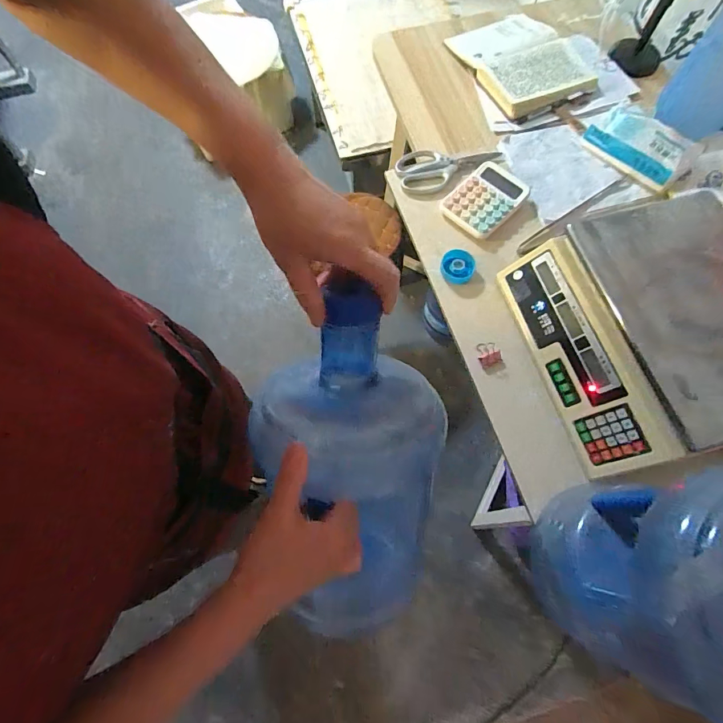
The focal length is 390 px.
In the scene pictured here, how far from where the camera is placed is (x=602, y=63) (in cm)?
90.2

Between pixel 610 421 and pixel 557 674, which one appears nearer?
pixel 610 421

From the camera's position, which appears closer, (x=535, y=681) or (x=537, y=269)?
(x=537, y=269)

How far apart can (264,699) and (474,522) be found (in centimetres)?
77.5

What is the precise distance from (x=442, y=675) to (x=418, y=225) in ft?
3.958

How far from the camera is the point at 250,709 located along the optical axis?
1.098 m

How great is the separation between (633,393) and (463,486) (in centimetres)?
86.6

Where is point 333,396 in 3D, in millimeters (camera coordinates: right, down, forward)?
(-26, 32, 361)

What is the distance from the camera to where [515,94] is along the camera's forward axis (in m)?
0.836

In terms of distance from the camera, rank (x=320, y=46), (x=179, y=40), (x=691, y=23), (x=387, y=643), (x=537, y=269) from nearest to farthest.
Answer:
(x=179, y=40) → (x=537, y=269) → (x=691, y=23) → (x=387, y=643) → (x=320, y=46)

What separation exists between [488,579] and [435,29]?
1481mm

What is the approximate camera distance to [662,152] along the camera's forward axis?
2.290ft

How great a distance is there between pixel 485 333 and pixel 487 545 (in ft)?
2.728

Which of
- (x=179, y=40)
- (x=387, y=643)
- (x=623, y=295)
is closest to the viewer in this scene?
(x=179, y=40)

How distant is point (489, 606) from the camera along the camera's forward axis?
1.144 metres

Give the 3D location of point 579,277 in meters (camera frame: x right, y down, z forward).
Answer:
(0.318, -0.123, 0.573)

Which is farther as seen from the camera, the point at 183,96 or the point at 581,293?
the point at 581,293

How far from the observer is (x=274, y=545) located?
0.296m

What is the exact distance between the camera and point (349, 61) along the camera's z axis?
54.07 inches

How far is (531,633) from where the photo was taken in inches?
44.16

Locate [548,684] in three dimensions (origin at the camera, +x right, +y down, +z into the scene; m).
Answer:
(0.497, 0.857, 1.043)

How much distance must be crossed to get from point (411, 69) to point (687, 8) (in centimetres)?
67.5

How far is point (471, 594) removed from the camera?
116.3 cm
